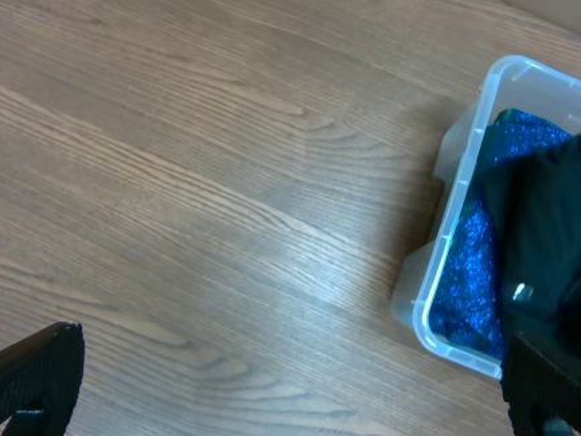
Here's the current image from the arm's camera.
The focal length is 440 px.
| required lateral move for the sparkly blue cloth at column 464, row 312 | Right |
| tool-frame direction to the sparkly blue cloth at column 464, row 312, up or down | Down |
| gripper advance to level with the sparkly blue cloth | 0.210 m |
